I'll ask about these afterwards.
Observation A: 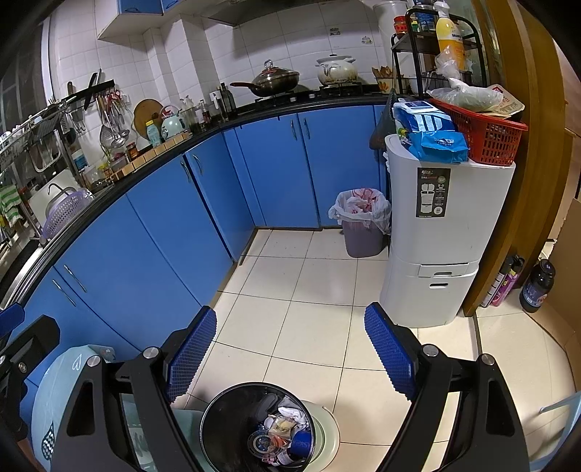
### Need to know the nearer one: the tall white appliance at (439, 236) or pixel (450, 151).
Pixel (450, 151).

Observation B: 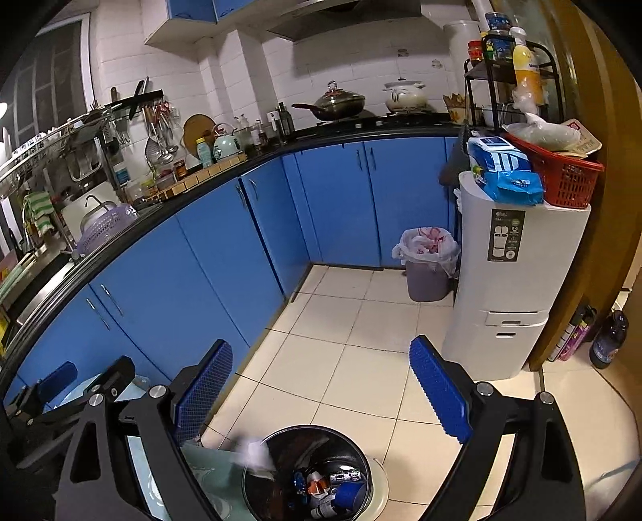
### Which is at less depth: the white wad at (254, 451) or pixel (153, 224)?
The white wad at (254, 451).

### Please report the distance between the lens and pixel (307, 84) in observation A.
Around 1252 mm.

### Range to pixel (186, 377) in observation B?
Around 78 mm.

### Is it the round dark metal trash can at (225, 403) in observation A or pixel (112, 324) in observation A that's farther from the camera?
Pixel (112, 324) in observation A.

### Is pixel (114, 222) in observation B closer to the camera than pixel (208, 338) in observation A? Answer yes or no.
No.

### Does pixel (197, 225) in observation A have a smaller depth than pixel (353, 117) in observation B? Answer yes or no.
Yes.

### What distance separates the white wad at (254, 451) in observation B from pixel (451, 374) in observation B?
Around 420 mm.

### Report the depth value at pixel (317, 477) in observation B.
Around 448 mm.

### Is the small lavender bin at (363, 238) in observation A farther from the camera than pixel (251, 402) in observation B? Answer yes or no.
Yes.

